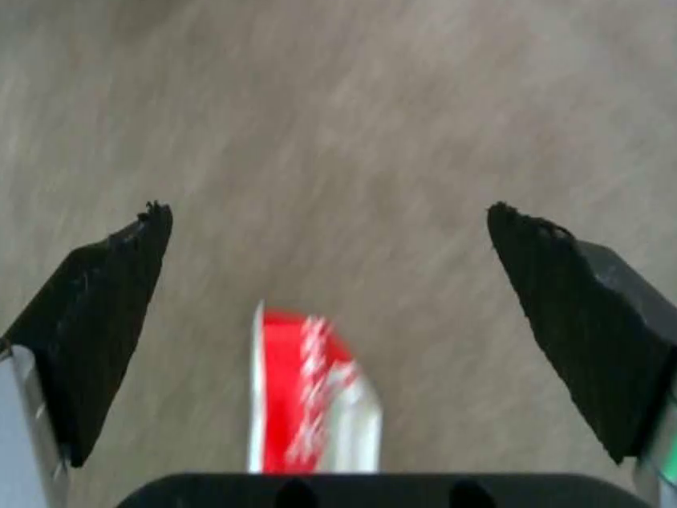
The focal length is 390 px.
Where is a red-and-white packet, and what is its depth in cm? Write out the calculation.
Position in the image: (317, 414)
Edge pixels: (252, 388), (374, 392)
Size in pixels = sqrt((374 - 252)**2 + (392 - 388)**2) = 122 px
Real size ~ 9.6 cm
Distance from the camera = focal length * real size / size in pixels = 390 * 9.6 / 122 = 30.7 cm
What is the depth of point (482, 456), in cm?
30.9
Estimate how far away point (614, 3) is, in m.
0.488
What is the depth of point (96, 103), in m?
0.365
